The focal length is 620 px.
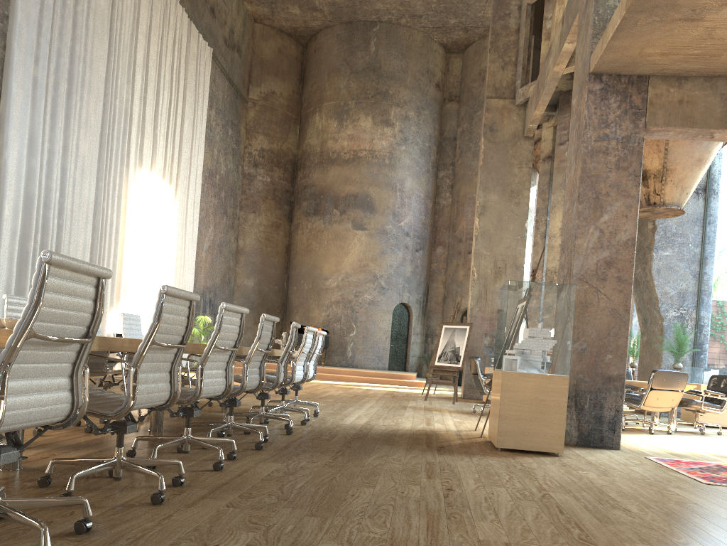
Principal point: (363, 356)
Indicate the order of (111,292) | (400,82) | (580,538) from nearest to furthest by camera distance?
(580,538) → (111,292) → (400,82)

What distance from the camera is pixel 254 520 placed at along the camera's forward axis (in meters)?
2.77

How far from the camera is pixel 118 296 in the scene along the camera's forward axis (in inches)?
503

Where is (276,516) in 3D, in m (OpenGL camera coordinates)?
(-0.40, -0.73, -2.86)

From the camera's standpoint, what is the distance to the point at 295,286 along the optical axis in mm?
21318

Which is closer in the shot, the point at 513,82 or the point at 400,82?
the point at 513,82

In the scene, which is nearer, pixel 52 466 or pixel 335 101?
pixel 52 466

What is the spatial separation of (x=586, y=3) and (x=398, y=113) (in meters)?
14.2

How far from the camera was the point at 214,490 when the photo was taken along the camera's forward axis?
3.27m

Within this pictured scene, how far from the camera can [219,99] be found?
59.6 ft

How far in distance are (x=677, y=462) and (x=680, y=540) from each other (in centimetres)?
306

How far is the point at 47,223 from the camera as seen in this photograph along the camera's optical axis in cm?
1025

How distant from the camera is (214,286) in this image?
19.0 meters

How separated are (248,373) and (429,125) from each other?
18.6 m

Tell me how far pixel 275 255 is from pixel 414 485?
61.2 ft

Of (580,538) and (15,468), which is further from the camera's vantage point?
(15,468)

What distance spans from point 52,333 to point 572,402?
5.42 metres

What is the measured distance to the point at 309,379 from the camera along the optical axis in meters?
7.73

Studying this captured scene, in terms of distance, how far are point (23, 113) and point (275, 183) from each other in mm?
12377

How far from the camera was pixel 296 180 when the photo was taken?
22009 mm

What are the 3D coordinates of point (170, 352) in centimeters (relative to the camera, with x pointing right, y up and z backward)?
(-99, 2, -321)

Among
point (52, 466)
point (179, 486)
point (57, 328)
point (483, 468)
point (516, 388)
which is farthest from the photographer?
point (516, 388)

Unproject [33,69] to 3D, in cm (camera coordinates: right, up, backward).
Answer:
(-517, 450, -976)
